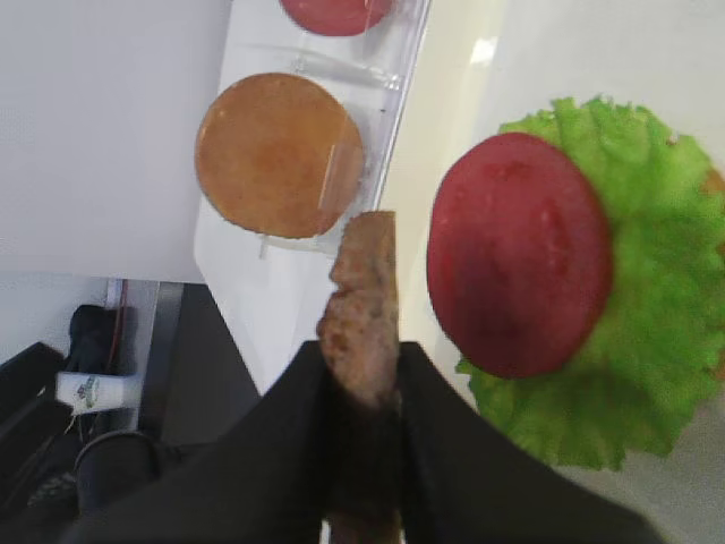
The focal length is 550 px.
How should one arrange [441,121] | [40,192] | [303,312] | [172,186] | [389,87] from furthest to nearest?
[172,186] > [40,192] > [303,312] > [389,87] > [441,121]

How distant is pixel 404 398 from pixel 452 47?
201mm

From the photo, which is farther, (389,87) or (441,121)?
(389,87)

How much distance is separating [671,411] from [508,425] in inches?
2.20

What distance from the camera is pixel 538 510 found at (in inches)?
2.30

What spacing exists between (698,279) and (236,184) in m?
0.23

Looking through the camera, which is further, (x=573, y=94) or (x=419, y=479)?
(x=573, y=94)

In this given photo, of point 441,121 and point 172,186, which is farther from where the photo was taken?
point 172,186

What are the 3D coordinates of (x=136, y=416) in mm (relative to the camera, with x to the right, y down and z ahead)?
(-389, 275, 946)

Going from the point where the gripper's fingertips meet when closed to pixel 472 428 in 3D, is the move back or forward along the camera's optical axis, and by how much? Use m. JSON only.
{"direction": "back", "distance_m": 0.041}

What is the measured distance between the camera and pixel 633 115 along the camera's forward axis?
0.508 feet

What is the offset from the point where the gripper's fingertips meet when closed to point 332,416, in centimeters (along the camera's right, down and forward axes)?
(-0.6, 0.5, -1.8)

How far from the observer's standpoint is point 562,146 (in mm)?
175

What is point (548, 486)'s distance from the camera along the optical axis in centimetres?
6.5

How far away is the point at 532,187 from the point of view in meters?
0.17

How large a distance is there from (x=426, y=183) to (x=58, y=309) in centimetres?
139.8

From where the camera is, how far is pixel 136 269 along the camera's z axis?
2.579 ft

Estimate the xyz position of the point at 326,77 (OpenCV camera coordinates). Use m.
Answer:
(-0.028, -0.129, 0.403)

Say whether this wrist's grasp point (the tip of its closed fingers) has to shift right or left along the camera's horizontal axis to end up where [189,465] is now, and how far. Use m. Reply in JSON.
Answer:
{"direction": "left", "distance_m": 0.022}

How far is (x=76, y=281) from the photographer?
1.41m

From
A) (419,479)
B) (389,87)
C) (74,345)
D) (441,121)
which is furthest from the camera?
(74,345)

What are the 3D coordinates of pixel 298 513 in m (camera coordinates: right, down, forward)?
(-0.008, 0.032, 0.069)

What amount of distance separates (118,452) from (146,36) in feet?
1.72

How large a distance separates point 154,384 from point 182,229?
0.29m

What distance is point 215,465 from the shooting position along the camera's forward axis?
0.07m

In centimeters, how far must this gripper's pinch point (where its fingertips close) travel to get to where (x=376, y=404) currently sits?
1.8

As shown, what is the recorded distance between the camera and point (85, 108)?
2.314 ft
